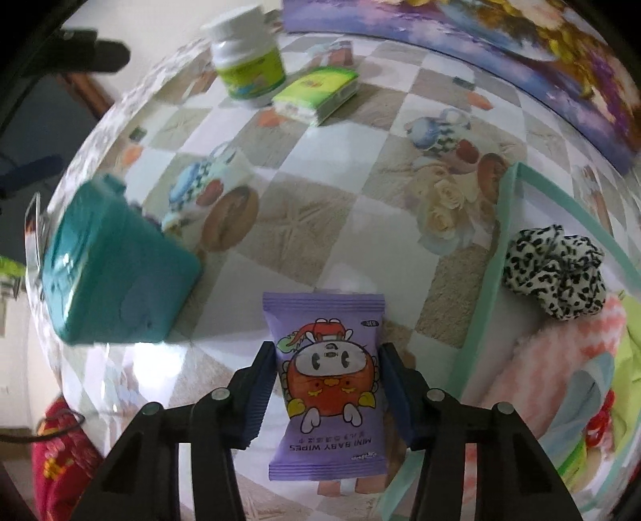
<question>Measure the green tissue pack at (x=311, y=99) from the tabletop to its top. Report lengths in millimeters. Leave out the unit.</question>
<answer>23</answer>
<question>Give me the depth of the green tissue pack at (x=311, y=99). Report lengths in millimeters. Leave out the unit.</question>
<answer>145</answer>
